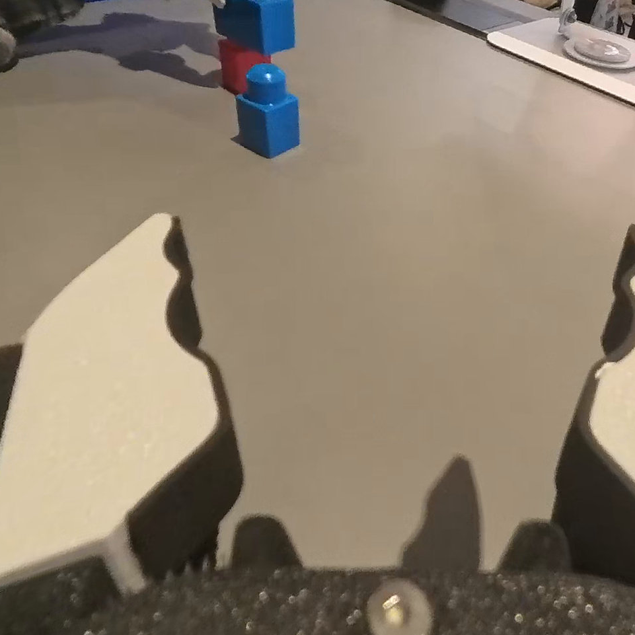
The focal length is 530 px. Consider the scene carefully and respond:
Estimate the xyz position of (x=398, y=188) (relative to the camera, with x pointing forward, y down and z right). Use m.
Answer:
(0.355, -0.092, 0.059)

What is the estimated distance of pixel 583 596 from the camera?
0.168ft

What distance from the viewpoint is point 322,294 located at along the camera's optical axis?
28.9 cm

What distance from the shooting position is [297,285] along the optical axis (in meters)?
0.294

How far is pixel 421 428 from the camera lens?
0.234 meters

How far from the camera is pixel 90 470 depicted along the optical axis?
0.243 feet

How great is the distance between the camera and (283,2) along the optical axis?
37.2cm

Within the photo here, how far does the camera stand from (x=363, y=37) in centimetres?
54.7

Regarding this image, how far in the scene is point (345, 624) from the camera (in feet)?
0.174

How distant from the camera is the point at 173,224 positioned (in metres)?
0.120
